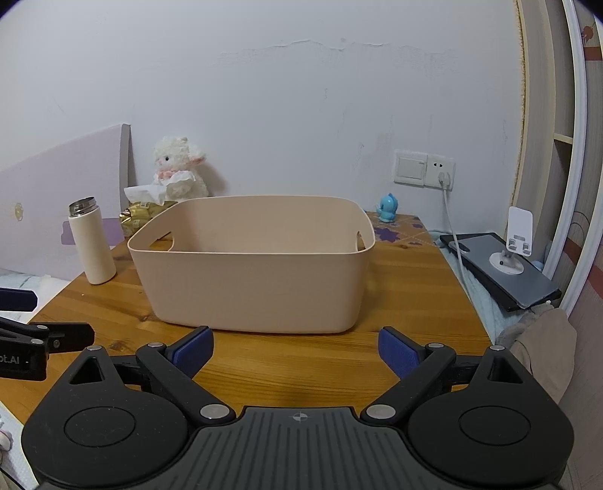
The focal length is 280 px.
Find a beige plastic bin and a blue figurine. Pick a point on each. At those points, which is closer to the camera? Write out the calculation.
Beige plastic bin: at (256, 279), depth ≈ 27.9 cm
Blue figurine: at (387, 206), depth ≈ 65.2 cm
Depths: 27.9 < 65.2
Answer: beige plastic bin
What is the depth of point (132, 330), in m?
0.33
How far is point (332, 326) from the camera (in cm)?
31.8
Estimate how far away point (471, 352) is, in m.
0.29
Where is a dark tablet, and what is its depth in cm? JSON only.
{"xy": [512, 290], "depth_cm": 47.3}
